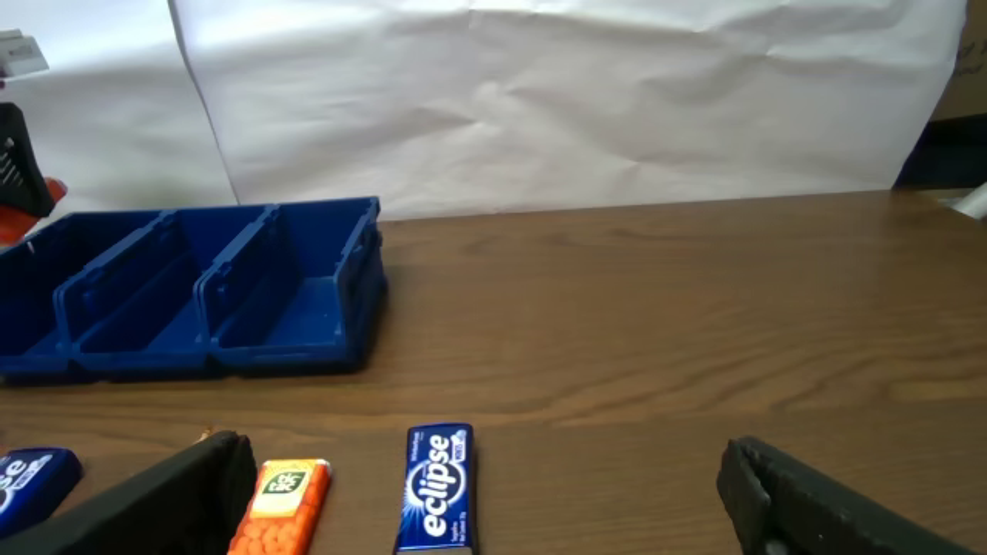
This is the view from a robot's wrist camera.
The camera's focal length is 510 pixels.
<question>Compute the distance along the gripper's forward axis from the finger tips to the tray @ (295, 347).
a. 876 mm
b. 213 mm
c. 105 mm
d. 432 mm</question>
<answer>b. 213 mm</answer>
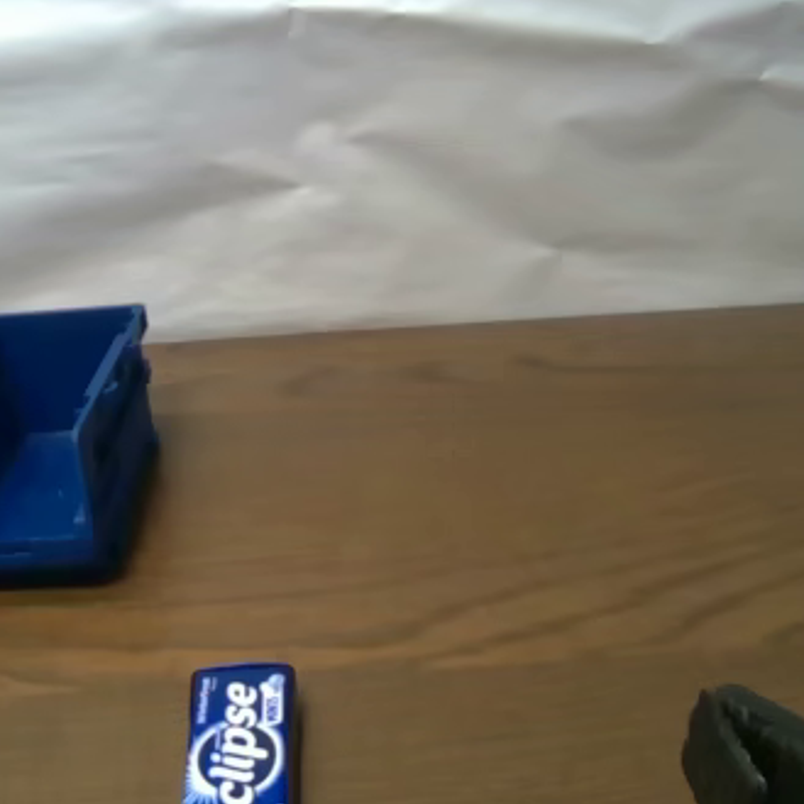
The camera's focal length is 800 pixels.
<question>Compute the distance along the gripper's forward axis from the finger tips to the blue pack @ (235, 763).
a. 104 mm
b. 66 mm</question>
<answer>a. 104 mm</answer>
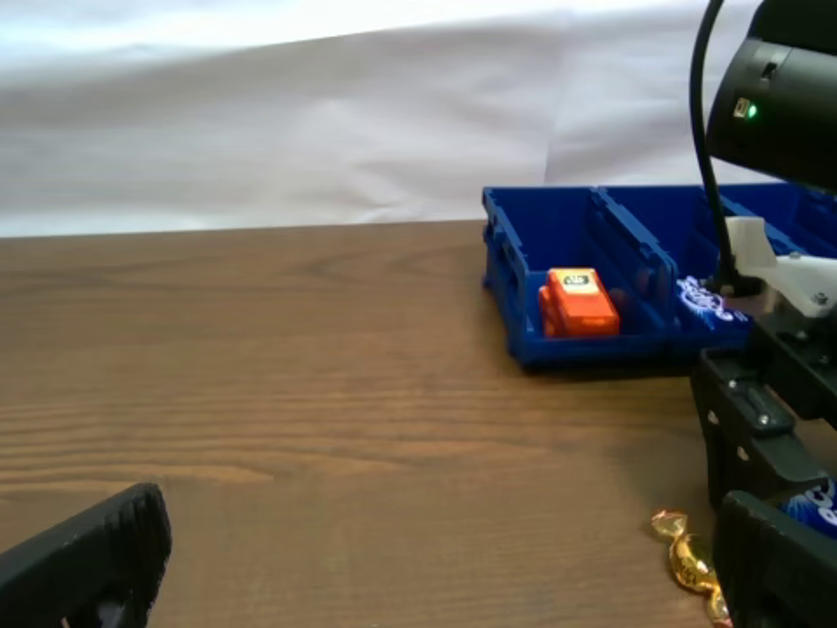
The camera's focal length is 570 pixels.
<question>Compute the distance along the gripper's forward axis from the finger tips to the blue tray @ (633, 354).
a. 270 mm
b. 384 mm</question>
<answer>a. 270 mm</answer>
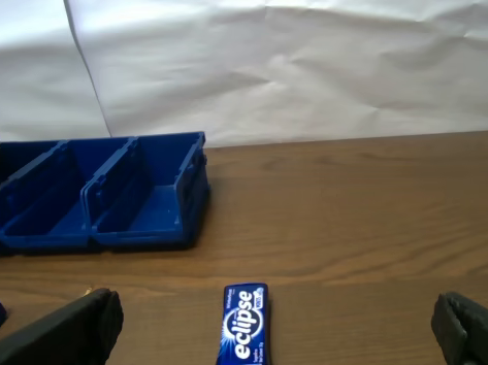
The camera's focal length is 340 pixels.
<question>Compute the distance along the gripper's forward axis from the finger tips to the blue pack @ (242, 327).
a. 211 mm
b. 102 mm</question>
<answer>b. 102 mm</answer>
